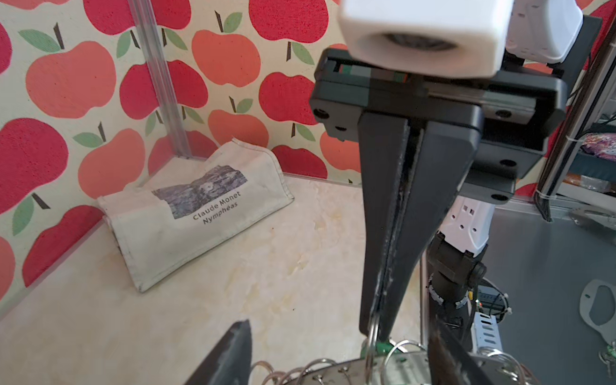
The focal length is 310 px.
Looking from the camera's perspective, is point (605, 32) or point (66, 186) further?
point (66, 186)

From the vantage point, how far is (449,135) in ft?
0.36

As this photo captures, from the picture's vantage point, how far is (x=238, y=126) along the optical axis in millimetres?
913

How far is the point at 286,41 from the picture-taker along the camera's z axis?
71.9 cm

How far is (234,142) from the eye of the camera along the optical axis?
90.8cm

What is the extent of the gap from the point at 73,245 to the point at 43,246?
0.163 feet

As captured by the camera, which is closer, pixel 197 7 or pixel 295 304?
pixel 295 304

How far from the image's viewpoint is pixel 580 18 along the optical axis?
0.976ft

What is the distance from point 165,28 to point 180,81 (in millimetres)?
129

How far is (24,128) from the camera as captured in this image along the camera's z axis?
0.62 metres

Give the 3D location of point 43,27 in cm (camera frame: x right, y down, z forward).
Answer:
(-49.3, -29.3, 61.1)

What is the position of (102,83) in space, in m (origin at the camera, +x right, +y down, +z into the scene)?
(-0.464, -0.236, 0.742)

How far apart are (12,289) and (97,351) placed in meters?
0.24

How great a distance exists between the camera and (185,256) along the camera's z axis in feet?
2.19

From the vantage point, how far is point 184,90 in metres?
0.90

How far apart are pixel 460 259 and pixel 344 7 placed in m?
0.51

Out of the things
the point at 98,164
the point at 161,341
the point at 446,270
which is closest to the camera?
the point at 446,270

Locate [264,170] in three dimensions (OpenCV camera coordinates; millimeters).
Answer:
(-100, -54, 770)

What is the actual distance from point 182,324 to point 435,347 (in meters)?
0.58

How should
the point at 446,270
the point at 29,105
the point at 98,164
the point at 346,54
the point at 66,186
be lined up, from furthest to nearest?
the point at 98,164, the point at 66,186, the point at 29,105, the point at 446,270, the point at 346,54

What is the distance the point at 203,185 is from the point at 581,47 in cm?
68.9

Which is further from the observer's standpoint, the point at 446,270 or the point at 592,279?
the point at 592,279

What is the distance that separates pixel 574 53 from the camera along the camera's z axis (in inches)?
12.44
